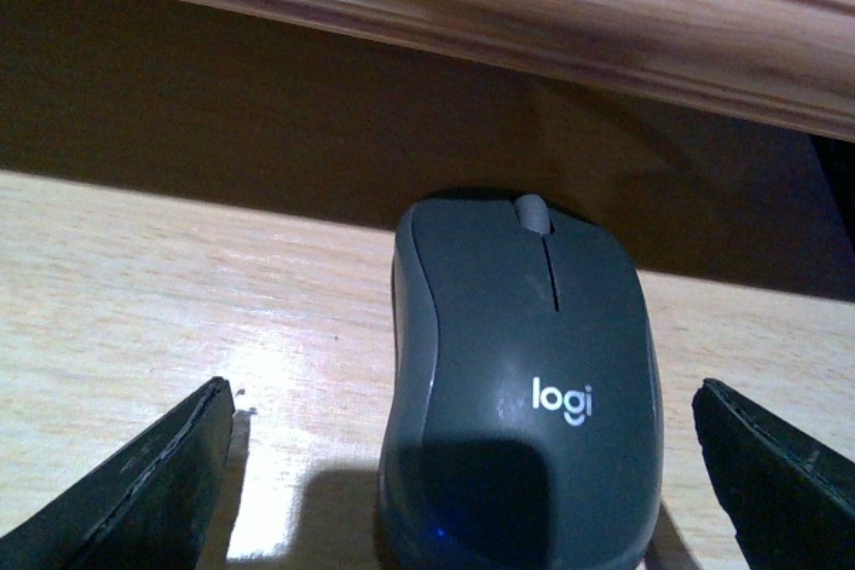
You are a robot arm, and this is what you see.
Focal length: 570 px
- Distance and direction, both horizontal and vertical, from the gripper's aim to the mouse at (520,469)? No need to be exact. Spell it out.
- One centimetre right; one centimetre down
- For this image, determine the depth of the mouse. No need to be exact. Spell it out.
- Nine centimetres
